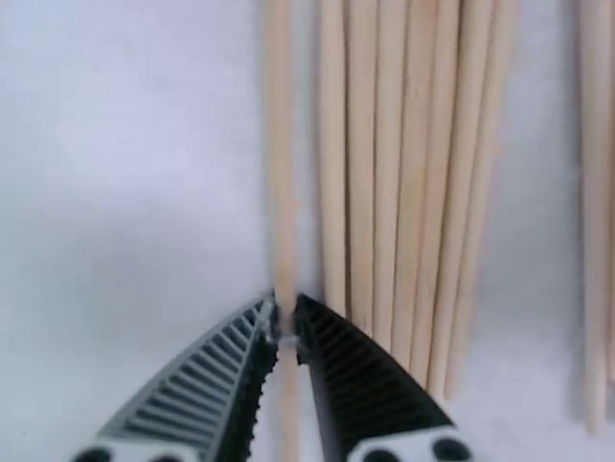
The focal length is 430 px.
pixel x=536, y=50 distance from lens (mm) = 107
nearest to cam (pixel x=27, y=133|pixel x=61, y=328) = pixel x=27, y=133
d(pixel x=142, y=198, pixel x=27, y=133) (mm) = 30
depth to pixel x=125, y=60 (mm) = 100
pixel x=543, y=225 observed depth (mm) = 130
